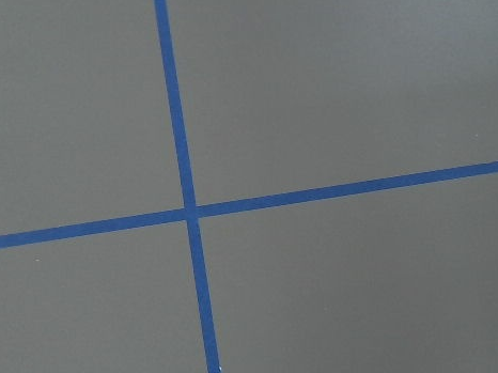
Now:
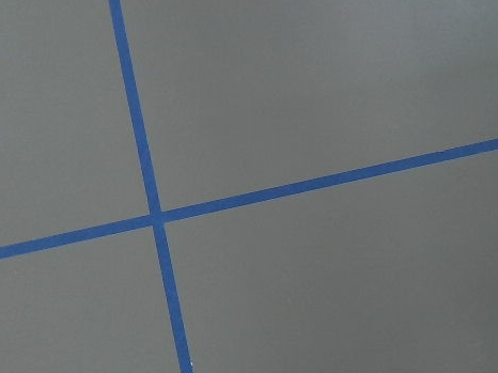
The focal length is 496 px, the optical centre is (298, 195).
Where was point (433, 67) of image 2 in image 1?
[482, 77]
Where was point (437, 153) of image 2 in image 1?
[482, 164]
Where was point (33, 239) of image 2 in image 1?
[58, 227]
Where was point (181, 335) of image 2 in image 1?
[210, 337]
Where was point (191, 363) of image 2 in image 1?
[219, 368]
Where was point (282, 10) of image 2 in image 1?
[333, 5]
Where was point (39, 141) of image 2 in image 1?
[70, 123]
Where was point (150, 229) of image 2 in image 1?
[183, 223]
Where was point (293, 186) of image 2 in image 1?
[334, 188]
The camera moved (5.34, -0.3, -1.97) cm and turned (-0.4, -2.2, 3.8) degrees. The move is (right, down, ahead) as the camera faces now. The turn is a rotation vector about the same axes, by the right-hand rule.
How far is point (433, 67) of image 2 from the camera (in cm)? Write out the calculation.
Match in image 1: (482, 77)
Lens distortion: small
Corrected for the turn = (482, 77) rotated by (0.4, 2.2, -3.8) degrees = (496, 59)
Disparity in x = 496 - 433 = 63 px
Pixels from centre = 496 - 298 = 198 px
Depth = (focal length * move right - pixels from centre * move ahead) / disparity = (496 * 5.34 - 198 * (-1.97)) / 63 = (2648.64 - (-390.06)) / 63 = 3038.7 / 63 = 48.2 cm
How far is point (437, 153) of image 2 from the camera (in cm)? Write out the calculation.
Match in image 1: (482, 164)
Lens distortion: small
Corrected for the turn = (482, 164) rotated by (0.4, 2.2, -3.8) degrees = (501, 147)
Disparity in x = 501 - 437 = 64 px
Pixels from centre = 501 - 298 = 203 px
Depth = (focal length * move right - pixels from centre * move ahead) / disparity = (496 * 5.34 - 203 * (-1.97)) / 64 = (2648.64 - (-399.91)) / 64 = 3048.55 / 64 = 47.6 cm
